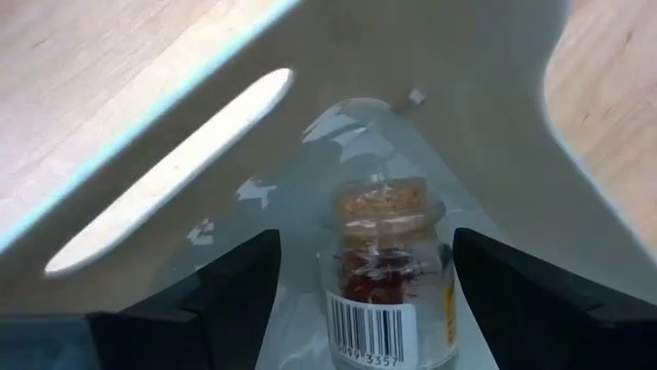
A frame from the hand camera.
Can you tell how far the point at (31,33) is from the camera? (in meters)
0.109 m.
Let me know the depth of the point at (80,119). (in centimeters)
11.2 cm from the camera.
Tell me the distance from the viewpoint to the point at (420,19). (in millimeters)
Around 123 mm.
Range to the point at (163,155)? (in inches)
4.6 in, roughly.
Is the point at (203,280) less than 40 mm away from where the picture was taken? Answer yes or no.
No
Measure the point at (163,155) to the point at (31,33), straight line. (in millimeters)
Around 57 mm.
